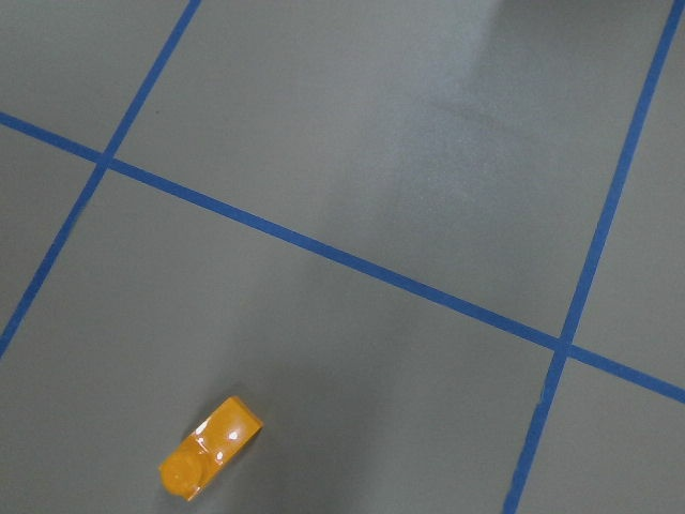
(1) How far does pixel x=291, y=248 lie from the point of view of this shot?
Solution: 0.399 metres
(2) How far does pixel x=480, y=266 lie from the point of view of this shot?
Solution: 0.393 metres
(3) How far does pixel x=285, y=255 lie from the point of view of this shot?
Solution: 0.398 metres
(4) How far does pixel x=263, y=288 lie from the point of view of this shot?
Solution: 0.393 metres
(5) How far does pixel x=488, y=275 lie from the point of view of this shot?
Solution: 0.391 metres
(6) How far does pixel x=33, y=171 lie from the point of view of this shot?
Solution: 0.417 metres
